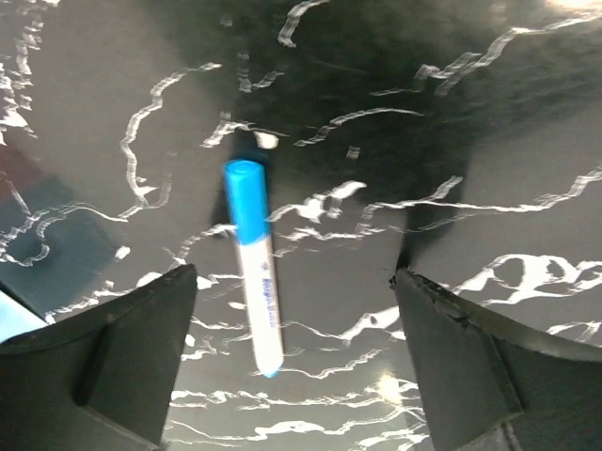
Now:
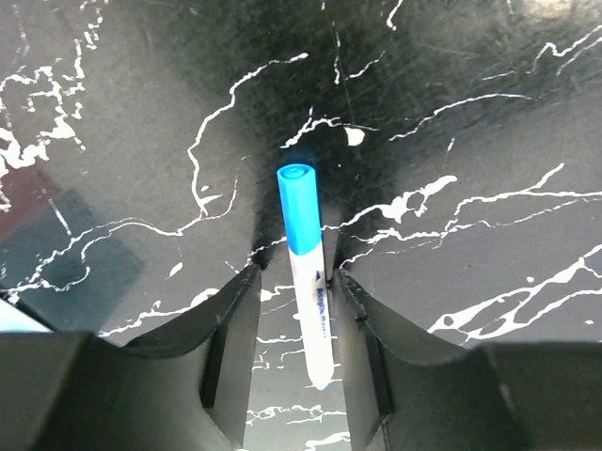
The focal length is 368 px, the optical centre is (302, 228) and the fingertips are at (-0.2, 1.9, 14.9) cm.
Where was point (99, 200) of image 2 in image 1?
[52, 185]
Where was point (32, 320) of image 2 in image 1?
[3, 293]
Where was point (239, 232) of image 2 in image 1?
[176, 222]
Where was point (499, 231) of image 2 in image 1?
[409, 237]
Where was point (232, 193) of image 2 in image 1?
[167, 186]
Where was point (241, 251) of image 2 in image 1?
[179, 240]
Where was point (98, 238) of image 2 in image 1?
[54, 219]
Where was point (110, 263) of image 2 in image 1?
[68, 243]
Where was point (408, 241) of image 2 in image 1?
[328, 240]
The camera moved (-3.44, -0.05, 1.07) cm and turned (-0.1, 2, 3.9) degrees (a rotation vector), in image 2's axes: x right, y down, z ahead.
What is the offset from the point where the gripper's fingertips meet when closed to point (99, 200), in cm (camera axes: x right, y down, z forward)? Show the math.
In image 1: (52, 185)
Lens distortion: small
Without the rotation = (52, 185) rotated by (0.1, -2, -3.9) degrees = (30, 201)
Disparity in x = 30 − 99 = -69 px
Pixels from centre = 30 − 302 = -272 px
Depth = (focal length × move right − pixels from centre × move ahead) ÷ disparity = (368 × (-3.44) − (-272) × 1.07) ÷ (-69) = (-1265.92 − (-291.04)) ÷ (-69) = -974.88 ÷ (-69) = 14.1 cm
Right of the camera = (x − centre x) × depth ÷ focal length = (99 − 302) × 14.1 ÷ 368 = -7.8 cm
Down from the camera = (y − centre y) × depth ÷ focal length = (200 − 228) × 14.1 ÷ 368 = -1.1 cm
Offset = (right, down, depth) − fingertips = (-7.8, -1.1, 14.1) − (-0.2, 1.9, 14.9) = (-7.6, -3.0, -0.8) cm
Between the fingers? no
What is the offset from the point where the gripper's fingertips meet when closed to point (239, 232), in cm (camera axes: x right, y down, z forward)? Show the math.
In image 1: (176, 222)
Lens distortion: small
Without the rotation = (176, 222) rotated by (0.1, -2, -3.9) degrees = (161, 230)
Disparity in x = 161 − 239 = -78 px
Pixels from centre = 161 − 302 = -141 px
Depth = (focal length × move right − pixels from centre × move ahead) ÷ disparity = (368 × (-3.44) − (-141) × 1.07) ÷ (-78) = (-1265.92 − (-150.87)) ÷ (-78) = -1115.05 ÷ (-78) = 14.3 cm
Right of the camera = (x − centre x) × depth ÷ focal length = (239 − 302) × 14.3 ÷ 368 = -2.4 cm
Down from the camera = (y − centre y) × depth ÷ focal length = (232 − 228) × 14.3 ÷ 368 = 0.2 cm
Offset = (right, down, depth) − fingertips = (-2.4, 0.2, 14.3) − (-0.2, 1.9, 14.9) = (-2.2, -1.7, -0.6) cm
Between the fingers? maybe
